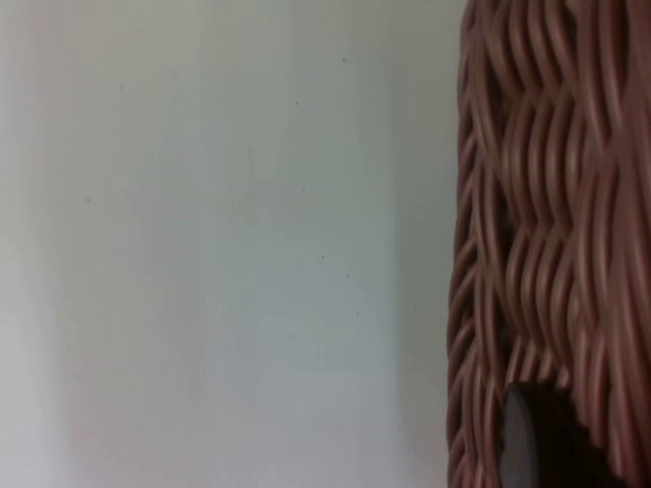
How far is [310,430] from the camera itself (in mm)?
284

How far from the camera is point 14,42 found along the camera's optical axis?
0.214m

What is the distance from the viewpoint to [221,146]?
251mm

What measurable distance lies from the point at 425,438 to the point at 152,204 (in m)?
0.178

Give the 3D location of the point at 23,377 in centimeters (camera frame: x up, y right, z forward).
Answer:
(-4.4, -11.0, 22.7)

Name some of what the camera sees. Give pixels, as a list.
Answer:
- basket wall (549, 202)

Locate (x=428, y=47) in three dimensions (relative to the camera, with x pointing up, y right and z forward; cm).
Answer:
(9.6, 4.6, 28.8)

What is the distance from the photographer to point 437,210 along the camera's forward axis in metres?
0.302

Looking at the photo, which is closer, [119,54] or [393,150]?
[119,54]

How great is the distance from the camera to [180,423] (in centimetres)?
25.6

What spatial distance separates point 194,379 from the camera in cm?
25.7

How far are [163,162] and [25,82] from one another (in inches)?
2.08

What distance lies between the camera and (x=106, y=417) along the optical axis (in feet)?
0.795

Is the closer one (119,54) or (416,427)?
(119,54)

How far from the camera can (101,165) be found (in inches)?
9.11

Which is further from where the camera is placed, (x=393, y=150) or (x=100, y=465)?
(x=393, y=150)

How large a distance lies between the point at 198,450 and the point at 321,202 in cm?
11.7

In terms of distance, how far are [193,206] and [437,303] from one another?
0.431 ft
